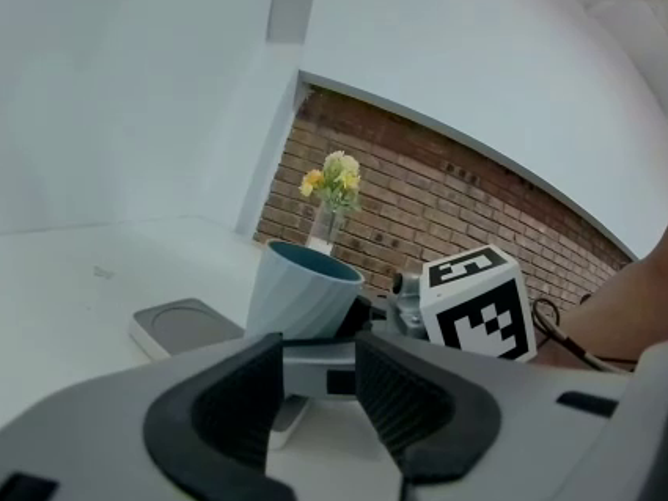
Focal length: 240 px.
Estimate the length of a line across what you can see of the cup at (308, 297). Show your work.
Physical size ≈ 6.9 cm
Edge pixels: (253, 285), (351, 307)
Apparent size = √((351 - 253)² + (307 - 285)²) = 100 px
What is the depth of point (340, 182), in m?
0.551
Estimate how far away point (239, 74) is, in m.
0.686
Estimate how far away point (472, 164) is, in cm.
96.6
